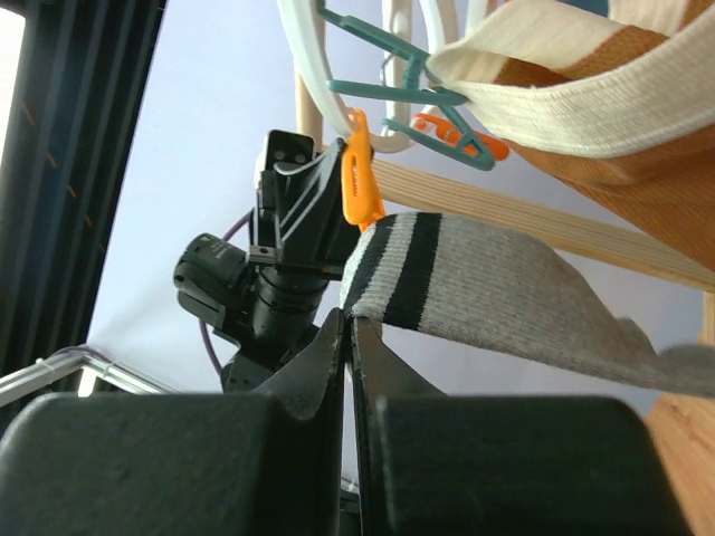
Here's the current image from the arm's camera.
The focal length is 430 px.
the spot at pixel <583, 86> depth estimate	9.6 centimeters
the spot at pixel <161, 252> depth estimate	73.9 centimeters
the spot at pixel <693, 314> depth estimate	63.3 centimeters
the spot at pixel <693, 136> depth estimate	9.8 centimeters
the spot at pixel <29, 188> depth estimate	172.4 centimeters
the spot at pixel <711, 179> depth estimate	11.6 centimeters
